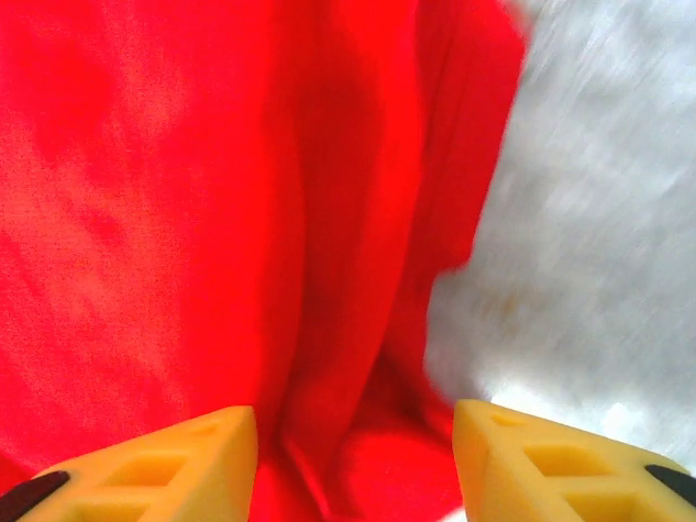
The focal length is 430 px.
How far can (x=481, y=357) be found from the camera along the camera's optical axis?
12.4 centimetres

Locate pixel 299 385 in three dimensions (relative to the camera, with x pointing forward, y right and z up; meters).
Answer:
(0.125, -0.014, -0.036)

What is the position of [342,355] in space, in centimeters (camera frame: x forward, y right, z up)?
(12.1, -0.2, -2.7)

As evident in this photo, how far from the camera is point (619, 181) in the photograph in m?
0.11

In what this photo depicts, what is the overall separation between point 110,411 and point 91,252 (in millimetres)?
52

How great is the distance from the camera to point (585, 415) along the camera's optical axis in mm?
118

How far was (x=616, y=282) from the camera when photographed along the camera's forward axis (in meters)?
0.11

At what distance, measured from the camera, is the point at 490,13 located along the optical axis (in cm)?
10.7

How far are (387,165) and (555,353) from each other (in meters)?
0.07

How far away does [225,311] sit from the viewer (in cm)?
12.1

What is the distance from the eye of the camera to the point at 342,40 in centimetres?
10.9

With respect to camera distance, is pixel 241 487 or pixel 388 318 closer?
pixel 241 487

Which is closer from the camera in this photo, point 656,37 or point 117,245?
point 656,37

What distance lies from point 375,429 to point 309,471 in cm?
2.3

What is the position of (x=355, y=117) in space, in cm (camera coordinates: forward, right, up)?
(11.3, 0.2, 3.8)

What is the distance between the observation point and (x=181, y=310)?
0.12 meters

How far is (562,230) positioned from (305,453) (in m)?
0.10

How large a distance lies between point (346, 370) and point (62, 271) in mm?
93

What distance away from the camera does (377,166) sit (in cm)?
11.4

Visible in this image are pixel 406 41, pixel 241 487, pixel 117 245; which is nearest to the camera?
pixel 241 487

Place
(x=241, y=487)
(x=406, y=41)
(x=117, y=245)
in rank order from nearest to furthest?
(x=241, y=487) < (x=406, y=41) < (x=117, y=245)

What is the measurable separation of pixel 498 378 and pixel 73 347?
0.435 ft
